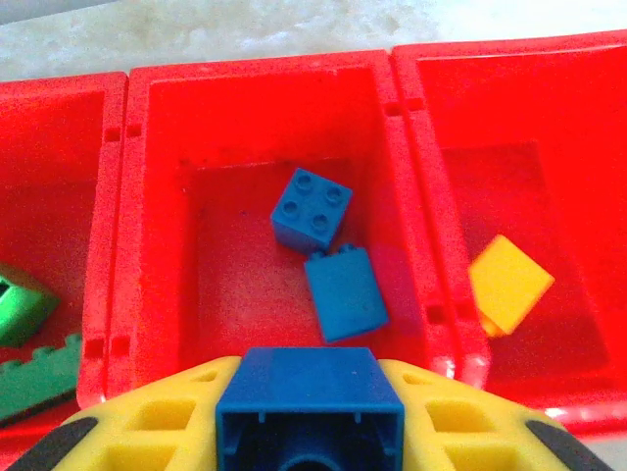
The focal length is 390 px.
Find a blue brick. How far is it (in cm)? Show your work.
Pixel: (343, 282)
Endpoints: (335, 254), (358, 335)
Span in the image = √((358 - 335)² + (335 - 254)²) = 84 px
Physical span ≈ 4.0 cm
Distance from the camera = focal length · physical span / span in the image = 390 · 4.0 / 84 = 18.6 cm
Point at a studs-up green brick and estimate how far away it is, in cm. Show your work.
Pixel: (40, 383)
Endpoints: (31, 360), (50, 405)
Span in the image = √((50 - 31)² + (405 - 360)²) = 49 px
Physical span ≈ 2.2 cm
Distance from the camera = focal length · physical span / span in the image = 390 · 2.2 / 49 = 17.5 cm
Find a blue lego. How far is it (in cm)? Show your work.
Pixel: (297, 407)
Endpoints: (216, 409), (403, 409)
Span in the image = 403 - 216 = 187 px
Physical span ≈ 3.1 cm
Distance from the camera = focal length · physical span / span in the image = 390 · 3.1 / 187 = 6.5 cm
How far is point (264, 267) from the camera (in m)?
0.22
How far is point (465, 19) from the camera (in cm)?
28.7
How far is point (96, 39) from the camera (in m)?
0.28
